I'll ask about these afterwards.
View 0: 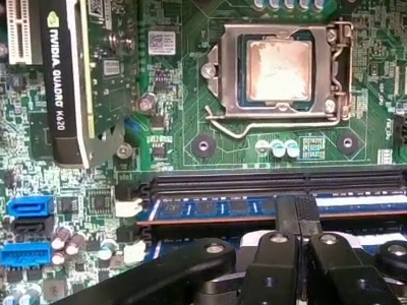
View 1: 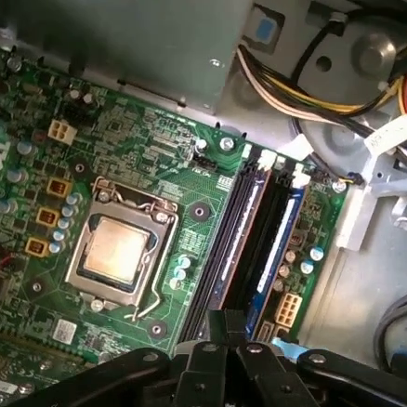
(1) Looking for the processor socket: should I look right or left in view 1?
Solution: left
